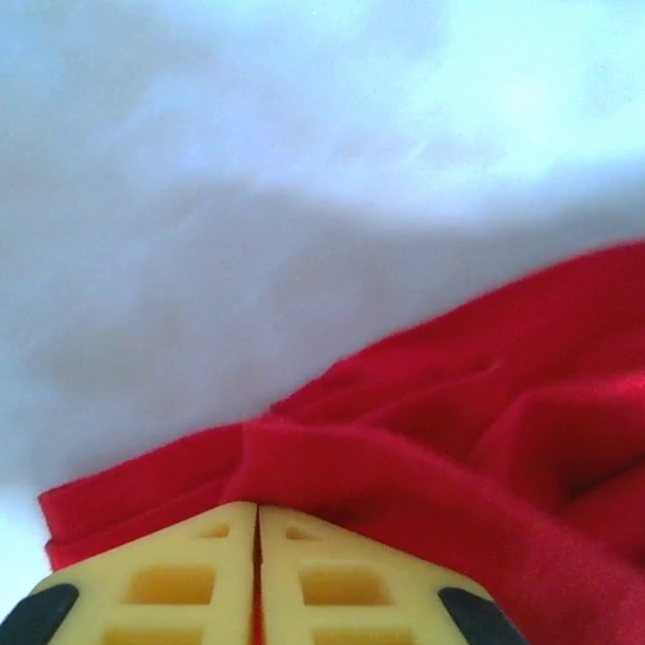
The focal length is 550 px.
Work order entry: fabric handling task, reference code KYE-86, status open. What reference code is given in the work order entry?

KYE-86

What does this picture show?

Your yellow gripper fingers are closed together at a piece of crumpled red fabric lying on a pale, whitish surface.

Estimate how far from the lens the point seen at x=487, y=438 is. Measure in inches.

Around 4.6 inches

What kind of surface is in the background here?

It is a plain, pale whitish surface.

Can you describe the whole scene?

A piece of red cloth with folds and wrinkles is spread across the lower right of the view, over a pale, whitish surface. Your two yellow gripper fingers, with dark parts at their outer sides, come in from the bottom edge and meet at the cloth. The upper part of the view is bright and empty, with a soft shadow next to the cloth.

